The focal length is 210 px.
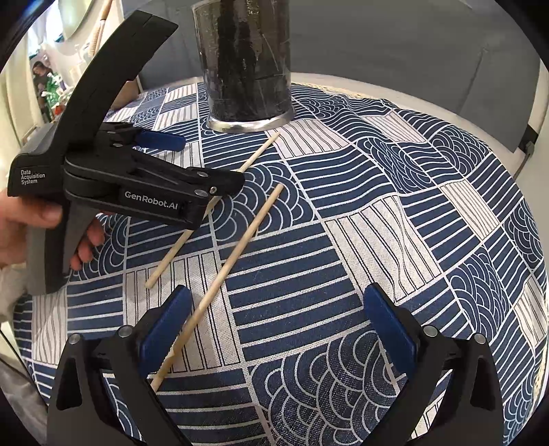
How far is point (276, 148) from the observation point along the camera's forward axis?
0.20 m

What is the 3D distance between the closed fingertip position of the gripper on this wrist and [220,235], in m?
0.05

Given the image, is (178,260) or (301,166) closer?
(178,260)

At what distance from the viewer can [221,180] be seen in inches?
5.43

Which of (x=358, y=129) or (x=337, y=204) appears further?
(x=358, y=129)

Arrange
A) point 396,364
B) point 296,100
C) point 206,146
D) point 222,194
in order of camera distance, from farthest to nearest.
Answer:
point 296,100 > point 206,146 > point 222,194 > point 396,364

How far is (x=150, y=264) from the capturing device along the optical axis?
0.13 metres

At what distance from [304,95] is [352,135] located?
0.469 feet

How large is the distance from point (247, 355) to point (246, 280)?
1.74 inches

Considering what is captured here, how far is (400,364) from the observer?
60mm

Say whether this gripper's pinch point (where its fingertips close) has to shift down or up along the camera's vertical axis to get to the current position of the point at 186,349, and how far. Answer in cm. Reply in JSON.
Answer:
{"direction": "down", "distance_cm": 3.1}

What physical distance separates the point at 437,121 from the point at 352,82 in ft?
0.76

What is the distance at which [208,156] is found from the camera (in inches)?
7.73

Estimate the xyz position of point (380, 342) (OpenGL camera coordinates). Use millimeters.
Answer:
(59, -64, -95)

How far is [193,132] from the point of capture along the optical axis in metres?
0.23

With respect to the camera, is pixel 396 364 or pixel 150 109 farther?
pixel 150 109

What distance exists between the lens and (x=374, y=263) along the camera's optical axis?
125 millimetres

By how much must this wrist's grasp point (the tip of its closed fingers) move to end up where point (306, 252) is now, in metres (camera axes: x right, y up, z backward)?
(0.019, 0.021, -0.002)

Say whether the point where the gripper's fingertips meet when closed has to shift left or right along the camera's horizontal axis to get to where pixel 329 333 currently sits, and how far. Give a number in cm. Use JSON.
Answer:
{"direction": "right", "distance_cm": 2.9}

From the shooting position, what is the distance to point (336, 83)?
377 millimetres

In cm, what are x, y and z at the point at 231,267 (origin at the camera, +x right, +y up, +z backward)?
(-2.7, -2.4, -12.6)

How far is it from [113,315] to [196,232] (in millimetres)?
88

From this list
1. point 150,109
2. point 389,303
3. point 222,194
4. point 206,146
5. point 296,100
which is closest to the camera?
point 389,303

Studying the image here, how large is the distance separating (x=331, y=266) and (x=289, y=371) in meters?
0.07

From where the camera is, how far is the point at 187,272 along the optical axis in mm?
125

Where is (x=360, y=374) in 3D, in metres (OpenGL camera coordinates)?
(0.046, -0.078, -0.086)

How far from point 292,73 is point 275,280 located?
47.0 cm
